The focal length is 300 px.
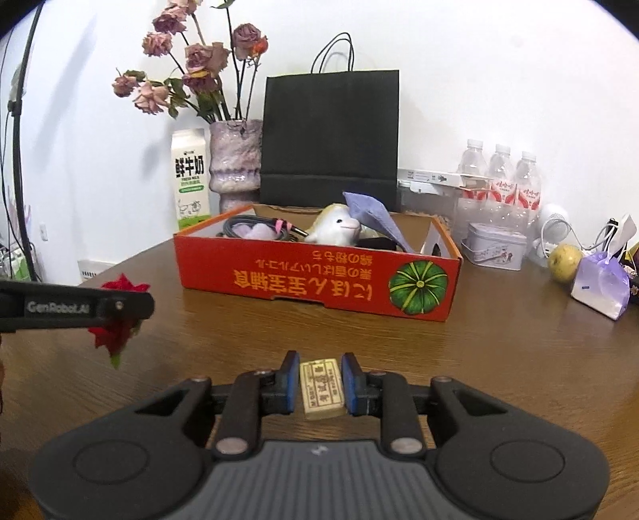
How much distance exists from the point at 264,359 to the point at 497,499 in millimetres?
218

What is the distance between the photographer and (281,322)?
0.291 meters

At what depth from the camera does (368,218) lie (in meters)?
0.312

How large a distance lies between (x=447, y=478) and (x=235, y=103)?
2.471ft

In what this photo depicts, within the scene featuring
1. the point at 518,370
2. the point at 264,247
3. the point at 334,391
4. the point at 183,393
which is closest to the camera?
the point at 183,393

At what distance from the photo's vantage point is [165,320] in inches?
11.27

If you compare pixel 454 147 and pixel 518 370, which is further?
pixel 454 147

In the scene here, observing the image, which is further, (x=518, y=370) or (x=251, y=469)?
(x=518, y=370)

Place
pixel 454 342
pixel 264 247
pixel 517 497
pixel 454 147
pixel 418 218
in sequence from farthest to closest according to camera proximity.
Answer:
pixel 454 147 > pixel 418 218 > pixel 264 247 > pixel 454 342 > pixel 517 497

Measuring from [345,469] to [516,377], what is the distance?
23.2 centimetres

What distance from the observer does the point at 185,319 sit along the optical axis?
0.291 m

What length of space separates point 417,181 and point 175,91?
0.531m

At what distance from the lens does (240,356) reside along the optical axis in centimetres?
23.9

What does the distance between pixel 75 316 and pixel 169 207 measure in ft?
2.482

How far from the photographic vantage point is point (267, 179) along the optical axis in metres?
0.527

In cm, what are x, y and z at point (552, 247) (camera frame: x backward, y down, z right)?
(-47.1, -8.5, 47.8)

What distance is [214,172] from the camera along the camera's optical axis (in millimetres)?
534

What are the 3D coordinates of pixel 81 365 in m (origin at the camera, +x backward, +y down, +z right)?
(-0.204, 0.072, -0.224)

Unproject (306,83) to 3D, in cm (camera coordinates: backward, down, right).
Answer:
(-44.0, -36.9, -2.5)

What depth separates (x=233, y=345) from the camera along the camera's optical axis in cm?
25.3

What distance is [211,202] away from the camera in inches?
25.22

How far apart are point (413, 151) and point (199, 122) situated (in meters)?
0.523
